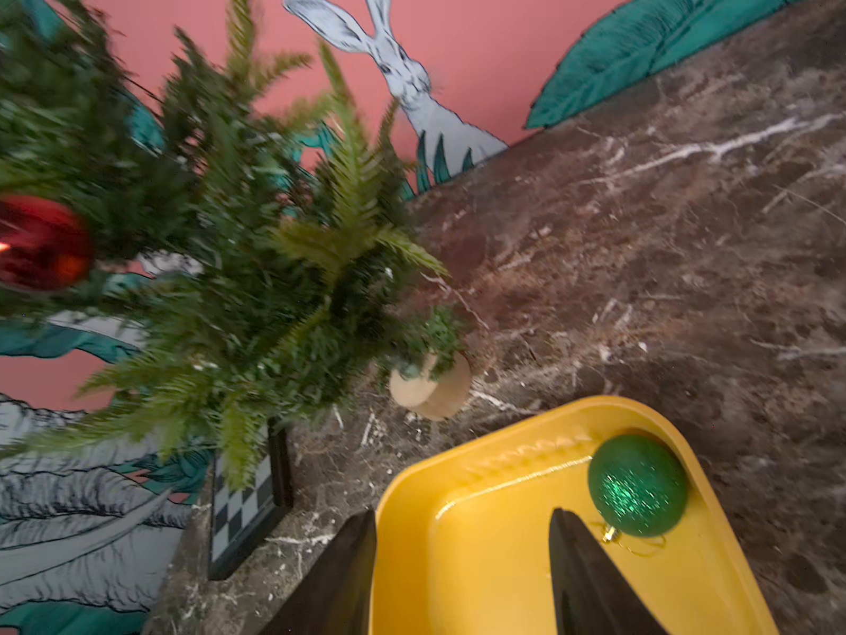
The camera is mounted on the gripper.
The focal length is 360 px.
Q: Between the glittery green ornament and the yellow tray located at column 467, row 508, which sits closer to the tool tip? Reply in plain English.
A: It would be the glittery green ornament.
